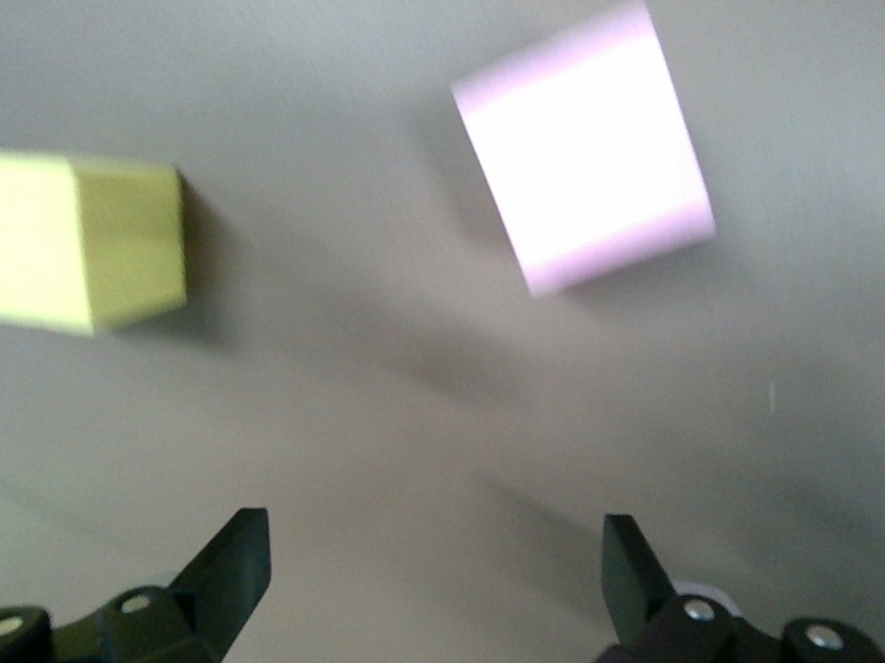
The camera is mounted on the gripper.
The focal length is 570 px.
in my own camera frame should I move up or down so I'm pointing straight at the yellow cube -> up
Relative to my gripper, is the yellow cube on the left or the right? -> left
